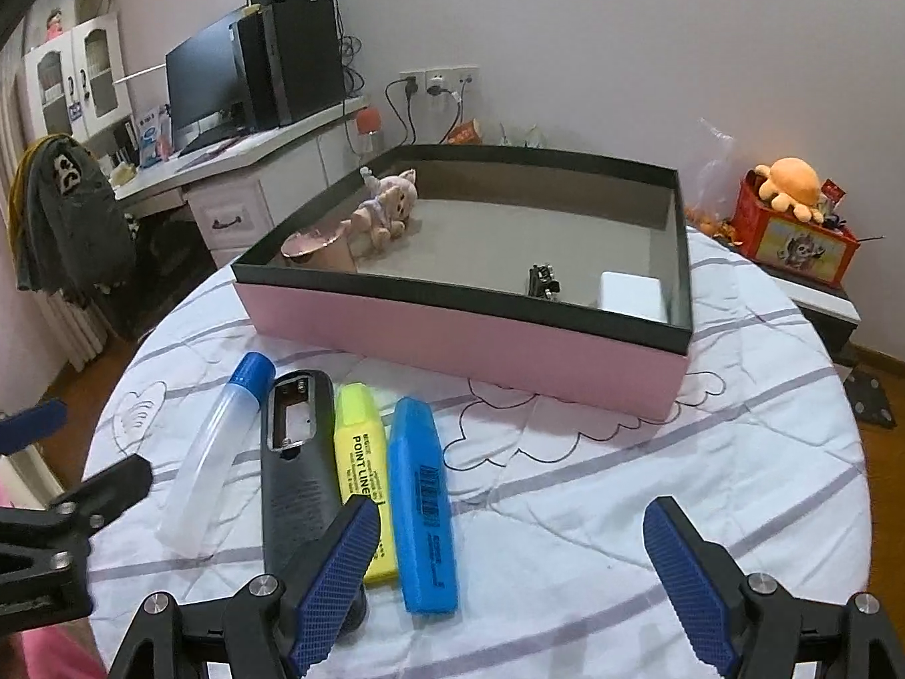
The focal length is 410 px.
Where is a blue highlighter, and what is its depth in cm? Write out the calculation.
Pixel: (418, 496)
Opposite edges: (391, 509), (449, 503)
Size in pixels = sqrt((449 - 391)^2 + (509 - 503)^2) = 58 px
Real size: about 2.4 cm
Distance = focal length * real size / size in pixels = 410 * 2.4 / 58 = 17.0 cm
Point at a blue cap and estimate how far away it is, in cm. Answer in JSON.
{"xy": [255, 373], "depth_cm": 20.6}
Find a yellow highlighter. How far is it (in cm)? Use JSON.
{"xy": [358, 427], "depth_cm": 18.7}
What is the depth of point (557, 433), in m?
0.20
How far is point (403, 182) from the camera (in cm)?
30.4
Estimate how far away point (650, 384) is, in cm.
18.6
